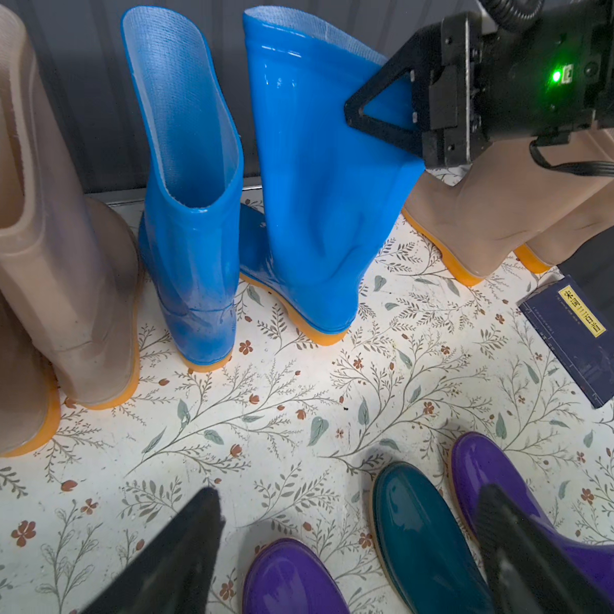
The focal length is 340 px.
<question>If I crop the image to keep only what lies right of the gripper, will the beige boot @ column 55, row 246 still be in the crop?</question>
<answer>no</answer>
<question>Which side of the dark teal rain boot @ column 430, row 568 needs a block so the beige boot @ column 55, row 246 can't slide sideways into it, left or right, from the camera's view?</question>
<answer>left</answer>
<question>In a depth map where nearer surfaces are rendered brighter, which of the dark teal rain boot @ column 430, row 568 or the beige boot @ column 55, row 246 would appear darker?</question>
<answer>the dark teal rain boot</answer>
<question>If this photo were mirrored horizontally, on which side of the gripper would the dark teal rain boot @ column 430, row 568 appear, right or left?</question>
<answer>left</answer>
